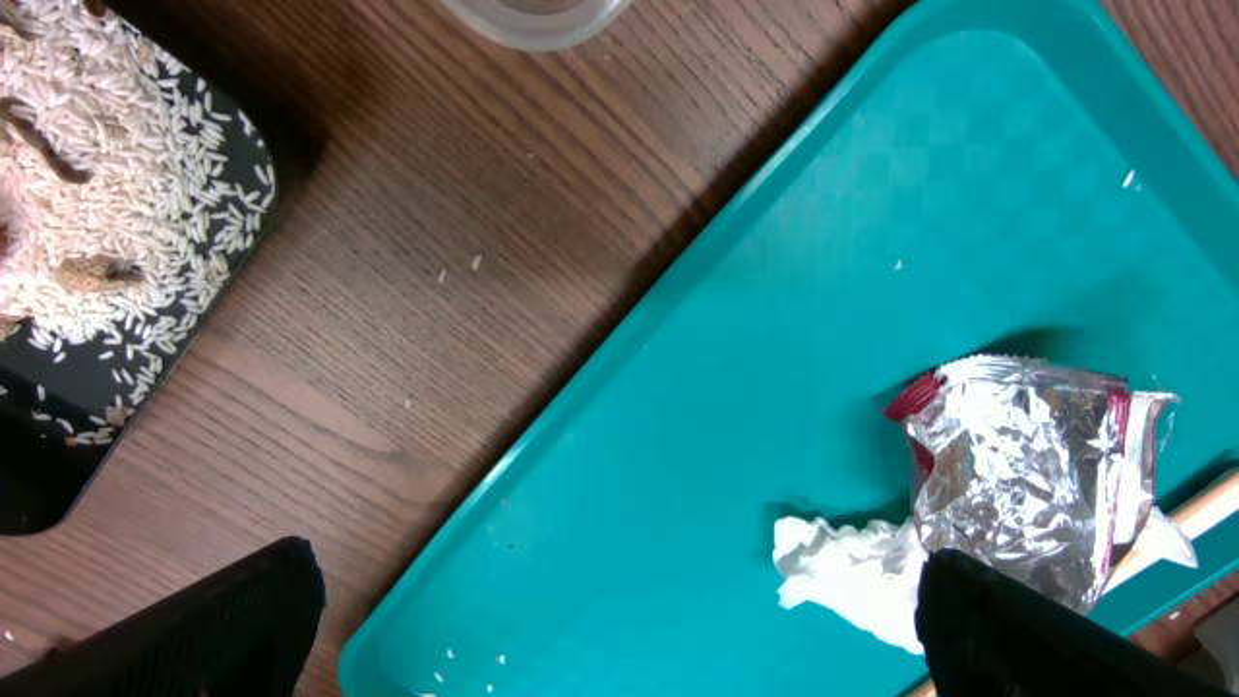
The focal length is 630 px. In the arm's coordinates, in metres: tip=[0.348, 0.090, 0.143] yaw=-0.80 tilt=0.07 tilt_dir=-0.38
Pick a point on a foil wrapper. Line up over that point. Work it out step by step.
Foil wrapper: pixel (1030, 432)
Going straight down, the gripper lands at: (595, 272)
Gap right in the image: about 0.158 m
Gap up in the image: about -0.052 m
Image right, in the arm's axes = (cos(yaw), sin(yaw)) = (cos(-0.80), sin(-0.80)) = (0.697, -0.717)
Image up, in the arm's axes = (-sin(yaw), cos(yaw)) = (0.717, 0.697)
Move = gap right * image right + gap up * image up = 0.158 * (0.697, -0.717) + (-0.052) * (0.717, 0.697) = (0.073, -0.150) m
Target = tip + move = (0.348, 0.090) + (0.073, -0.150) = (0.421, -0.060) m
Length of the move = sqrt(0.073^2 + (-0.150)^2) = 0.167 m
Lined up before the move (within 0.02 m)? 0.167 >= 0.02, so no
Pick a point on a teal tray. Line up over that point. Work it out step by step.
Teal tray: pixel (949, 225)
Going straight down, the gripper lands at: (595, 272)
Gap right in the image: about 0.128 m
Gap up in the image: about 0.018 m
Image right, in the arm's axes = (cos(yaw), sin(yaw)) = (cos(-0.80), sin(-0.80)) = (0.697, -0.717)
Image up, in the arm's axes = (-sin(yaw), cos(yaw)) = (0.717, 0.697)
Move = gap right * image right + gap up * image up = 0.128 * (0.697, -0.717) + 0.018 * (0.717, 0.697) = (0.102, -0.079) m
Target = tip + move = (0.348, 0.090) + (0.102, -0.079) = (0.450, 0.011) m
Length of the move = sqrt(0.102^2 + (-0.079)^2) = 0.129 m
Lined up before the move (within 0.02 m)? 0.129 >= 0.02, so no
